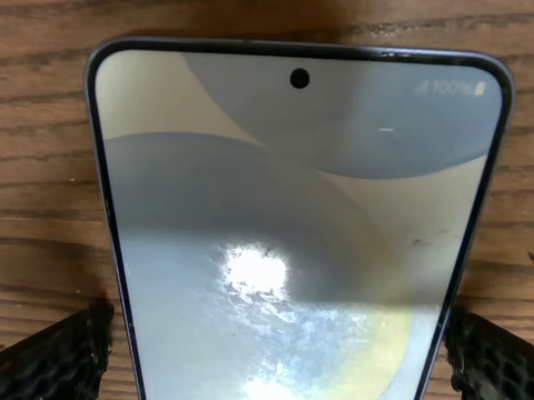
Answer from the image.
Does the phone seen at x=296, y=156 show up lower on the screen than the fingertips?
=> no
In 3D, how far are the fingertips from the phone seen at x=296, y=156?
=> around 5.0 centimeters
